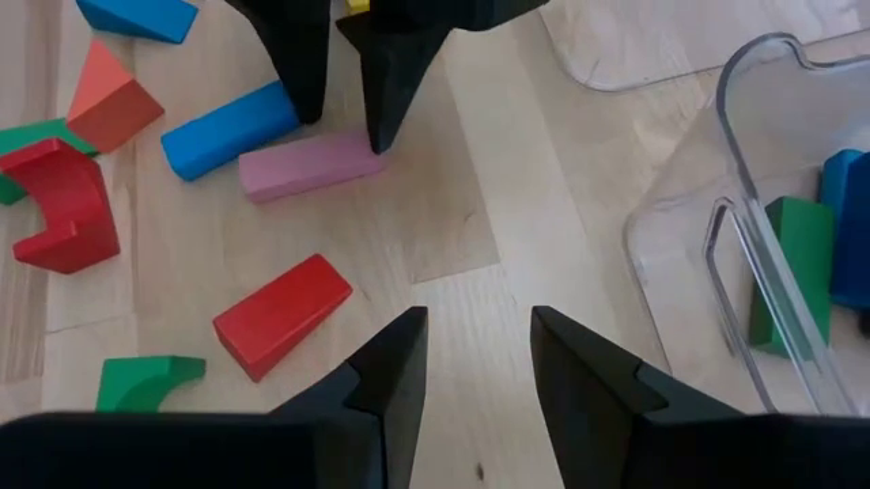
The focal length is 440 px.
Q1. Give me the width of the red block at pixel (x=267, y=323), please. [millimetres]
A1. About 31 millimetres.

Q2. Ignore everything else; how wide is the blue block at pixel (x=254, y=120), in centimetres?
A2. About 2.7 centimetres.

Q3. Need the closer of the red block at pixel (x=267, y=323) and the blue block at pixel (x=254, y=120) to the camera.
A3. The red block.

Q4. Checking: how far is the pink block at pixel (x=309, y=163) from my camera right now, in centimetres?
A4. About 23.6 centimetres.

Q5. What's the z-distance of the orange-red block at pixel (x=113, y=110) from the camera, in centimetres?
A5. About 23.8 centimetres.

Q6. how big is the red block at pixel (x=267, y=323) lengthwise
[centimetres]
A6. About 6.0 centimetres.

